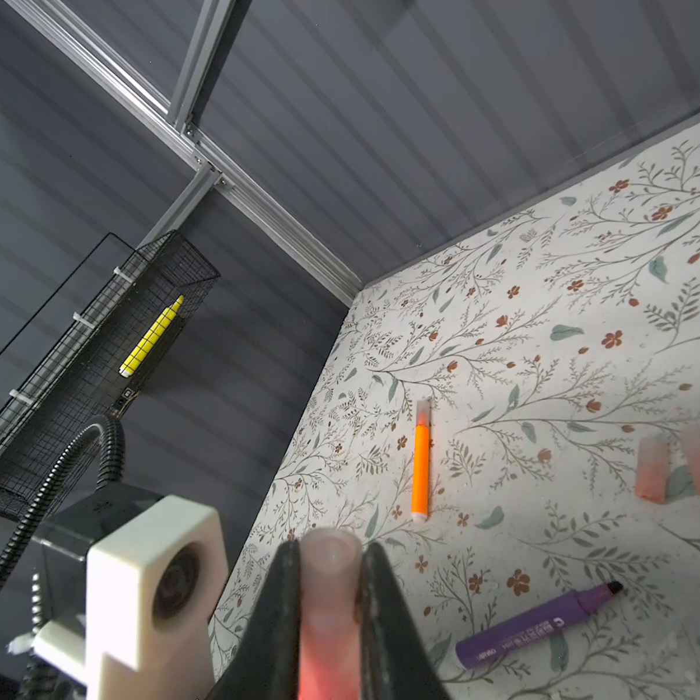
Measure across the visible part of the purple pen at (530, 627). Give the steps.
Real size ≈ 11.9 cm
Opposite edges: (458, 660), (623, 585)
Apparent size = √((623 - 458)² + (660 - 585)²) = 181 px
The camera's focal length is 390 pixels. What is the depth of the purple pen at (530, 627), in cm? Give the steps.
Depth = focal length × real size / apparent size = 390 × 11.9 / 181 = 25.6 cm
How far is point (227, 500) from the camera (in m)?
0.674
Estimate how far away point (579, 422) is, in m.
0.315
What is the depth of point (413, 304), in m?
0.633
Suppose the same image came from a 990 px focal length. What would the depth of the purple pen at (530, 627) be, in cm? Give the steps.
Depth = focal length × real size / apparent size = 990 × 11.9 / 181 = 65.1 cm
